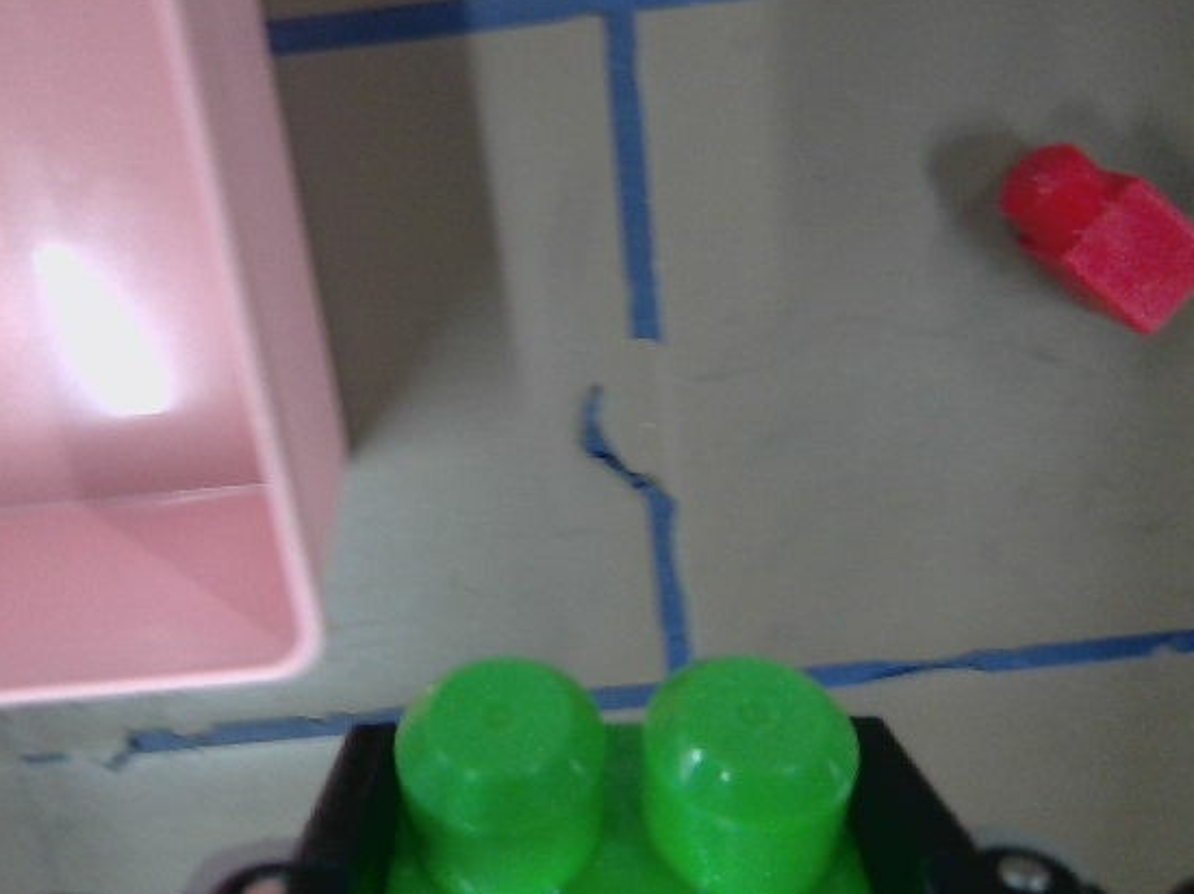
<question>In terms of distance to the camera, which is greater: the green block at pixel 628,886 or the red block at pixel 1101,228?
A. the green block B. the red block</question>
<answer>B. the red block</answer>
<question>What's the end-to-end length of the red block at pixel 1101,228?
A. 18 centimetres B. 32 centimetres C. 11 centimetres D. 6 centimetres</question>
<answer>D. 6 centimetres</answer>
